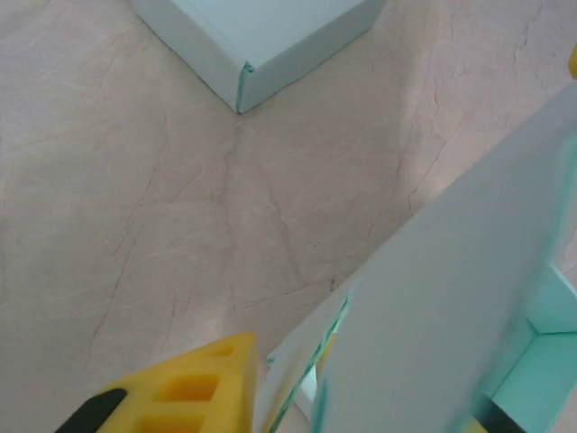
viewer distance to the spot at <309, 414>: 17.3 centimeters
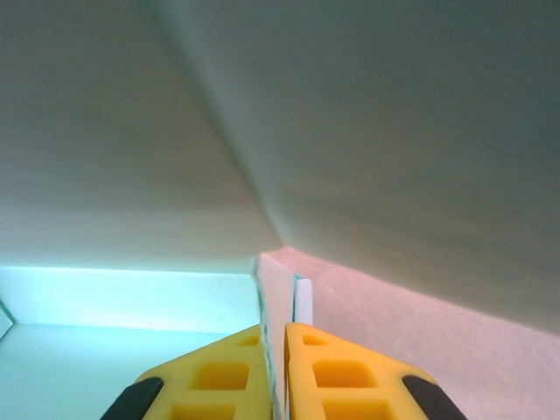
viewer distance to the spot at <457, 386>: 14.4 centimeters
